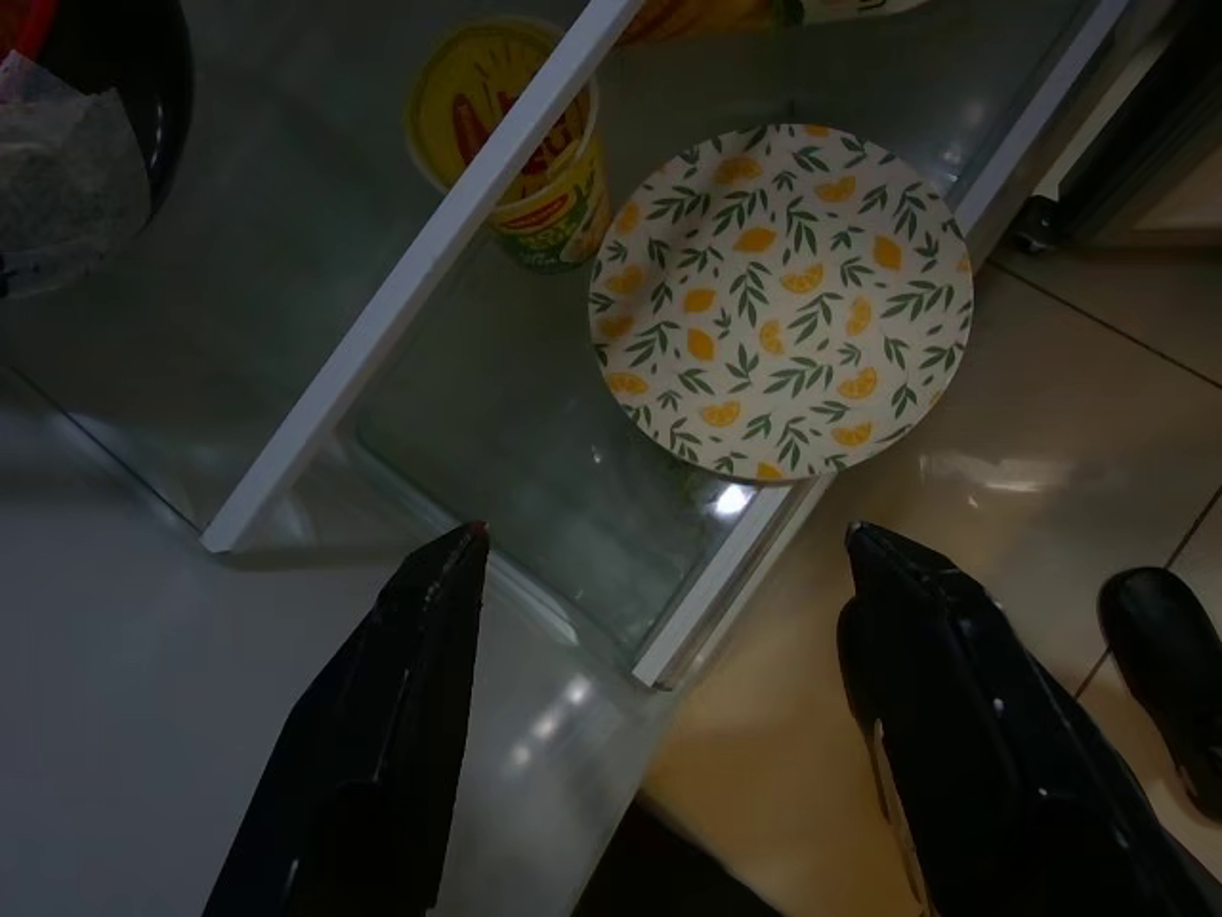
### With the gripper opened to 60 mm, will the flowered plate at (783, 277) fit between the fingers?
A) No
B) Yes
A

### The yellow-lidded cup at (554, 214) — depth?
A) 89 mm
B) 49 mm
C) 159 mm
D) 287 mm
D

